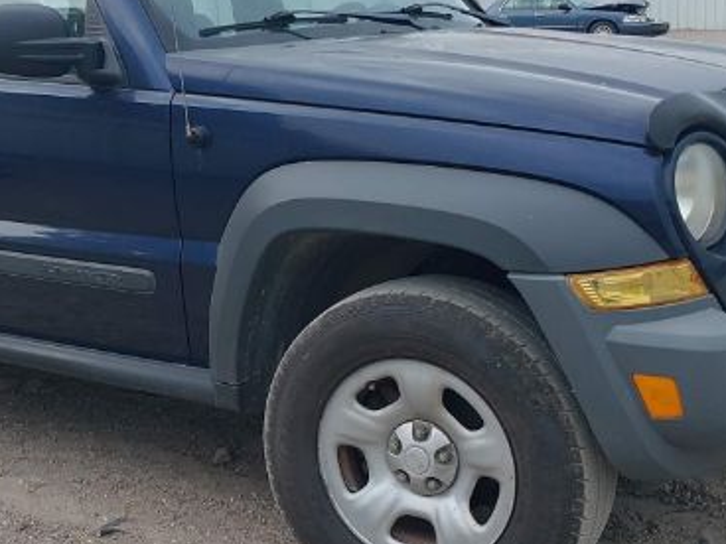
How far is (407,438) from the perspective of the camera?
10.8ft

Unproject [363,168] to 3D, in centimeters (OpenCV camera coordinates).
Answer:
(0, -25, 329)

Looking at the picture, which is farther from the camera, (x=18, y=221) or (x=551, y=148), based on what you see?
(x=18, y=221)

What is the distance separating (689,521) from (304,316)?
1286 mm

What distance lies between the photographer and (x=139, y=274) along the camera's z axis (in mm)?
3774

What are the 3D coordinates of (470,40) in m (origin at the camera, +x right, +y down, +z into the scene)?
(0.31, -0.68, 3.98)

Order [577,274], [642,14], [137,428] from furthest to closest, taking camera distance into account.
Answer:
1. [642,14]
2. [137,428]
3. [577,274]

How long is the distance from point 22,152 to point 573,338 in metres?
1.80

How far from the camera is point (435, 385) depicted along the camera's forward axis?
10.6ft

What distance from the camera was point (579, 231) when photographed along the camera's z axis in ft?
9.94

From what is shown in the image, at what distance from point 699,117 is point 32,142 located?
6.28 feet

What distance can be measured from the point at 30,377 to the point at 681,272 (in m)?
3.22

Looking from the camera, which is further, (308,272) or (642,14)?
(642,14)

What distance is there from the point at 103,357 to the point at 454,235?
4.30 ft

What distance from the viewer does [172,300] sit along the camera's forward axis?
373 cm

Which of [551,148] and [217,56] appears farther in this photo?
[217,56]

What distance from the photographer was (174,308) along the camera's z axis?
12.3ft

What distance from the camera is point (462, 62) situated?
11.6 feet

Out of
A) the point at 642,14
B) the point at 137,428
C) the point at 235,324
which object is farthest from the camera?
the point at 642,14

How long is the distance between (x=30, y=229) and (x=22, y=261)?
11 cm

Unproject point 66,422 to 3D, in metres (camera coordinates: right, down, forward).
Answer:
(-1.09, 0.56, 4.93)

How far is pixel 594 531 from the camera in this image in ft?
10.5

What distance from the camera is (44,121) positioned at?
153 inches
